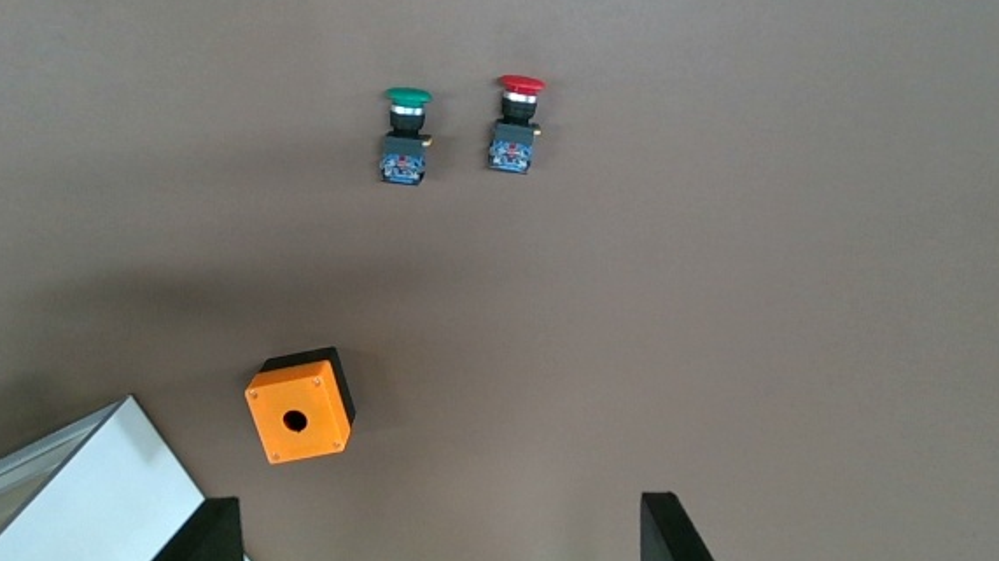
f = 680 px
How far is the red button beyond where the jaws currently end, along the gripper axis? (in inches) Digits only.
16.1

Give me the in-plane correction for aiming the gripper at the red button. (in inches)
1.9 to the right, 6.1 up

